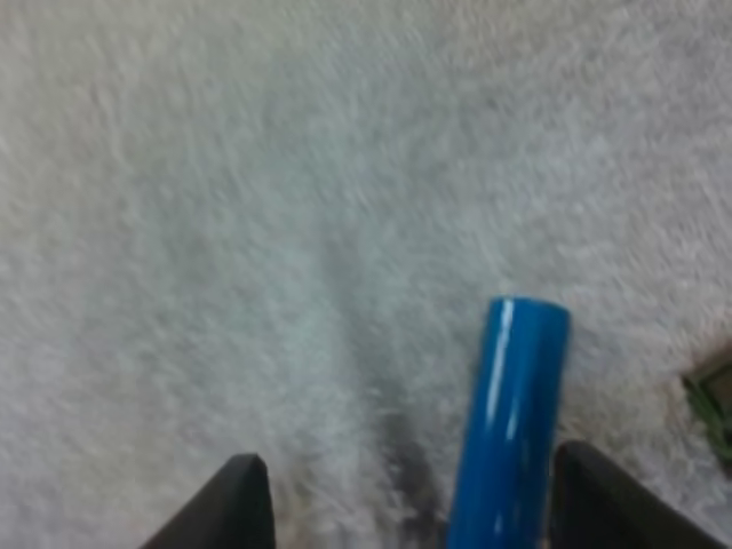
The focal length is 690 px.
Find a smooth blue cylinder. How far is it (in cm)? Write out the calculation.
Pixel: (499, 498)
Edge pixels: (468, 420), (552, 432)
Apparent span = sqrt((552 - 468)^2 + (432 - 420)^2) = 85 px
Actual span: about 1.7 cm
Distance = focal length * actual span / apparent span = 690 * 1.7 / 85 = 13.8 cm
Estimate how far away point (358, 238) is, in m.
0.179
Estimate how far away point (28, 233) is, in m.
0.212
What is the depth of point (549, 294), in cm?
16.1
